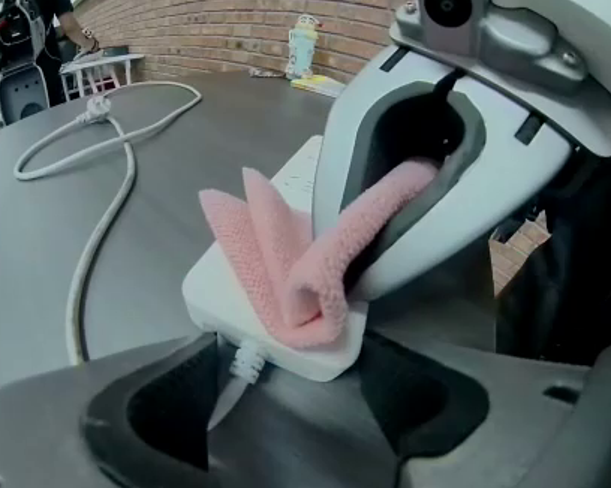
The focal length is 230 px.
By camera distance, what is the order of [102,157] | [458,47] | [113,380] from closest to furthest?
[113,380] < [458,47] < [102,157]

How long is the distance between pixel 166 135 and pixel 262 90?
354 mm

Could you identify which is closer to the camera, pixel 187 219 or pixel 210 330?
pixel 210 330

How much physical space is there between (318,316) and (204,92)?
0.539m

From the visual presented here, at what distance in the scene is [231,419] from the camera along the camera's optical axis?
0.083 metres

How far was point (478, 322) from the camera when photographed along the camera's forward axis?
14.3 cm

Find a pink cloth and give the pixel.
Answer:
(298, 256)

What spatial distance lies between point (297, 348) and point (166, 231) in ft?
0.392

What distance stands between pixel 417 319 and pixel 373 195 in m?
0.091

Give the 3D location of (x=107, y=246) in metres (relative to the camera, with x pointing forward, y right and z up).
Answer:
(0.124, -0.136, -0.004)

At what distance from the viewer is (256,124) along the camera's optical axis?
12.27 inches

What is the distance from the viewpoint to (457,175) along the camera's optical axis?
0.085 metres

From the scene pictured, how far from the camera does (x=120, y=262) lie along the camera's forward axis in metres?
0.120

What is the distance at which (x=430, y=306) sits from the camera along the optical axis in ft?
0.479

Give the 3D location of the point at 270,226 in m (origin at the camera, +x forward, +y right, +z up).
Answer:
(0.114, -0.018, 0.009)

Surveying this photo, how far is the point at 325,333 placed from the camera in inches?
3.72

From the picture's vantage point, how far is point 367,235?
92 millimetres

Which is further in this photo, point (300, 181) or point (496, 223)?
point (300, 181)
